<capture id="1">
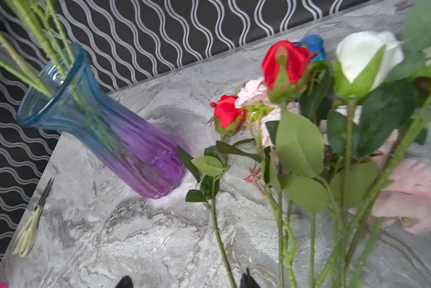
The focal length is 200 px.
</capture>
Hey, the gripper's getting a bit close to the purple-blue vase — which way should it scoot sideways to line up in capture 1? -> left
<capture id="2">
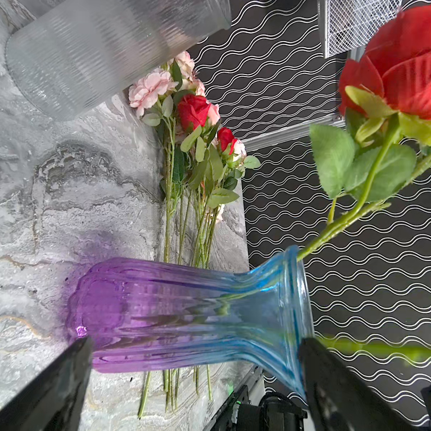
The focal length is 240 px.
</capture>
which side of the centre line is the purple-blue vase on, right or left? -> left
